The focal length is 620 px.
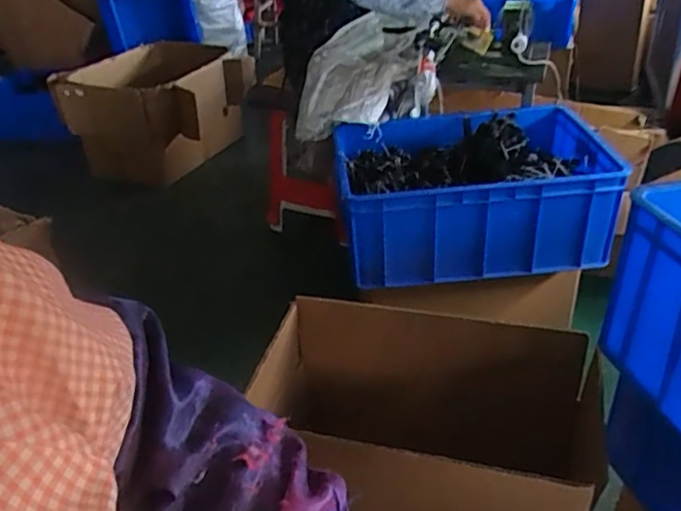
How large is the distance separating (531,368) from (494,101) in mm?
983

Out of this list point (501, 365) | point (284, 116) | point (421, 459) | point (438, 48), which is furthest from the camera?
point (284, 116)

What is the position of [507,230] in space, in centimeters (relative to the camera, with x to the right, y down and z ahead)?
(37.6, -5.7, 139.6)

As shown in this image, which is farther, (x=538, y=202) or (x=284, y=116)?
(x=284, y=116)

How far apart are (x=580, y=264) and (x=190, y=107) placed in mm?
1768

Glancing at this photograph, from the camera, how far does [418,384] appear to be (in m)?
1.241

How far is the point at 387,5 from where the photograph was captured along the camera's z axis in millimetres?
1675

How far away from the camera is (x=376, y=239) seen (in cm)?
137.9

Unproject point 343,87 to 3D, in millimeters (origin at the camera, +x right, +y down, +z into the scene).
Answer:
(8, -466, 1720)

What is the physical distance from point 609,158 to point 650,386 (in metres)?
0.826

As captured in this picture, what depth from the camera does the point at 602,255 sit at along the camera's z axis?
148.4cm

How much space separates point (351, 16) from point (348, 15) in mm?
11

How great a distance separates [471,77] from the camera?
5.873 feet

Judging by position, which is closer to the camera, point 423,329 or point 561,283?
point 423,329

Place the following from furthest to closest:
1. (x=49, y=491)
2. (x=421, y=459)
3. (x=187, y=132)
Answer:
1. (x=187, y=132)
2. (x=421, y=459)
3. (x=49, y=491)

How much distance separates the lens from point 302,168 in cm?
220.3

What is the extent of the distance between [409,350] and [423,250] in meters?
0.290

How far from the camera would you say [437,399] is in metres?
1.243

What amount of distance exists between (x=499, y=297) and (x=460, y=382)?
526mm

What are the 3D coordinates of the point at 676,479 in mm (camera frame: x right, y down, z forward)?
(507, 338, 936)

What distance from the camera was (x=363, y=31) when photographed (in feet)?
6.371

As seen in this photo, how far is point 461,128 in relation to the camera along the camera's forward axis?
1596 mm

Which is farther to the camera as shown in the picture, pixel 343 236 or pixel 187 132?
pixel 187 132
